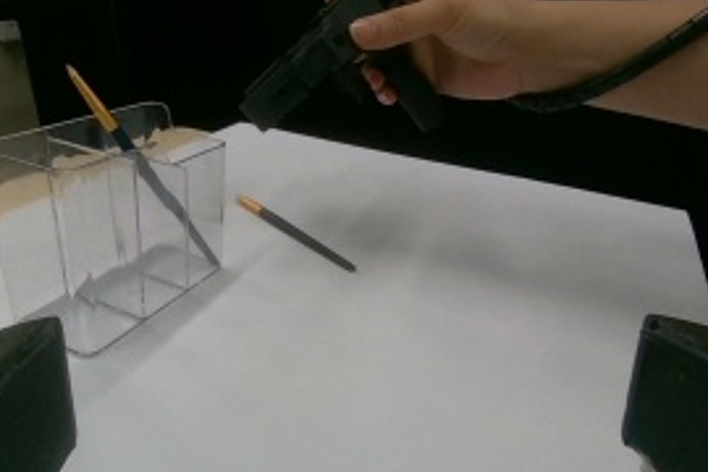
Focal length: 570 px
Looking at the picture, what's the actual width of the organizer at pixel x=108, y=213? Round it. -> The estimated width of the organizer at pixel x=108, y=213 is 13 cm.
